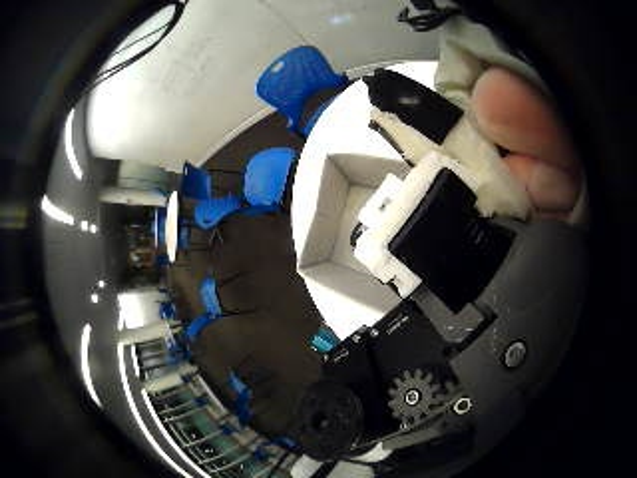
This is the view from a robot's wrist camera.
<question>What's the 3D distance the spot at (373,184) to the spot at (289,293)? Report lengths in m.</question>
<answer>1.46 m</answer>
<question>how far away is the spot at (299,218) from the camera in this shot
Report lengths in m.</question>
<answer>0.46 m</answer>
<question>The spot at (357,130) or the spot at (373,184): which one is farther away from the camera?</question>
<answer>the spot at (357,130)</answer>
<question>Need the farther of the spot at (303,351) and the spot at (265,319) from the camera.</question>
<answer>the spot at (265,319)</answer>
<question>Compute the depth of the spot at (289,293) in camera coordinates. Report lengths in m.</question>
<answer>1.52 m</answer>
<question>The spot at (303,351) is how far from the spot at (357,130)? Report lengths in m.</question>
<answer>1.96 m</answer>
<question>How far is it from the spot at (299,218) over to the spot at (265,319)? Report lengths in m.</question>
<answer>1.75 m</answer>
